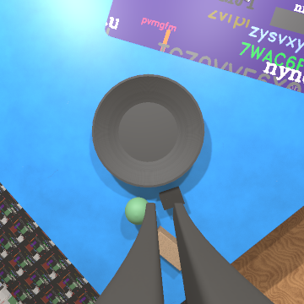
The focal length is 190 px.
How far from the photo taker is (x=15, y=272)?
127.2cm

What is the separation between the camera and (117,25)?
0.300 meters

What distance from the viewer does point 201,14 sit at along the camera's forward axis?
29.4cm

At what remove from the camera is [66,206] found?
318 millimetres

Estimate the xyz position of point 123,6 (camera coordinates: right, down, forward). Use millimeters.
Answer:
(-44, -225, 298)

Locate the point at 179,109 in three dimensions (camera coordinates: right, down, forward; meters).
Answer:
(0.040, -0.064, 0.293)

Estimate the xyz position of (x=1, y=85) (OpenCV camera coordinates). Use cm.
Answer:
(-25.2, -11.1, 31.3)

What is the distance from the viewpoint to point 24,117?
0.314 m

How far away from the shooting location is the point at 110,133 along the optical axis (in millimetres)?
299

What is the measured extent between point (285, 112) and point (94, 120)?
28.2 centimetres

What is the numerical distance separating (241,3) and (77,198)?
0.389 metres

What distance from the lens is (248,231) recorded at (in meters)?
0.308

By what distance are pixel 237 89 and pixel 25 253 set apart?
1.572 meters

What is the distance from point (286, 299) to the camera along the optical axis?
0.398 meters

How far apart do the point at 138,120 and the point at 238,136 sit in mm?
154

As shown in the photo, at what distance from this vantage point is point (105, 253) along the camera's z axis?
31.9 centimetres
